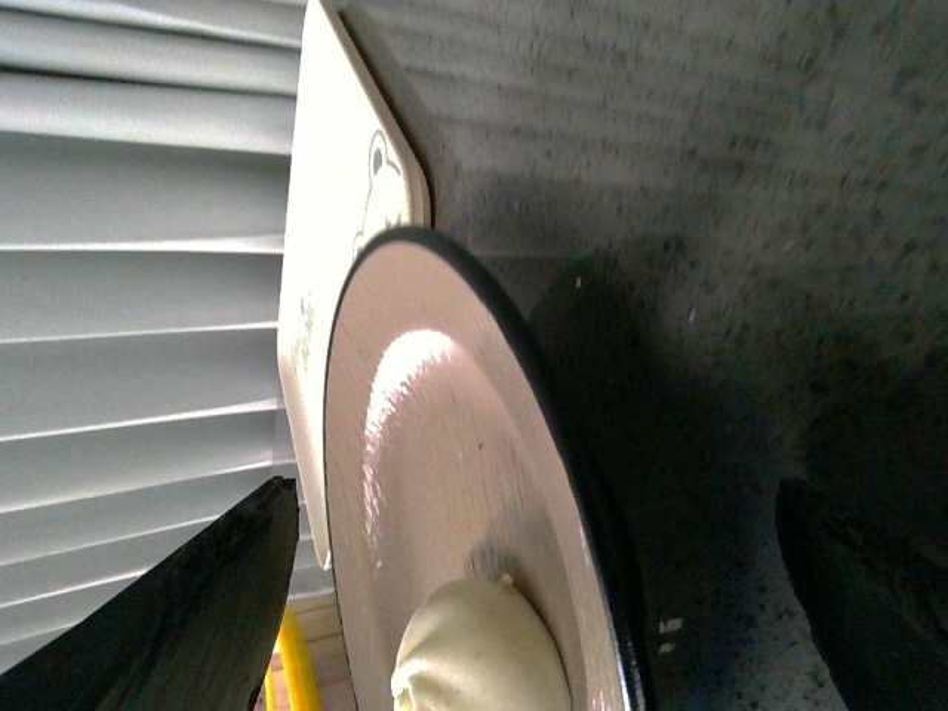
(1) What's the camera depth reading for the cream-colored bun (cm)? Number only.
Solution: 14.8
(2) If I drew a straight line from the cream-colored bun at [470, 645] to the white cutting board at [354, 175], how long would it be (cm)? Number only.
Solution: 30.7
